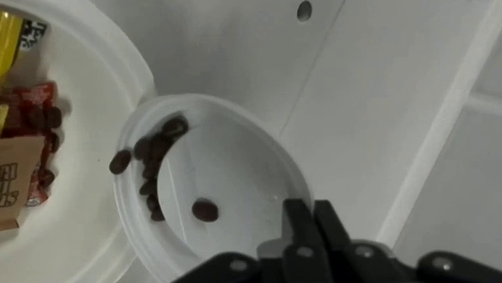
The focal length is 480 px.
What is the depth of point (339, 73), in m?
0.339
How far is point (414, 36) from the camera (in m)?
0.299
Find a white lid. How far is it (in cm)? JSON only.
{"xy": [228, 164], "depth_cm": 18.9}
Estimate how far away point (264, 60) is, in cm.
31.1
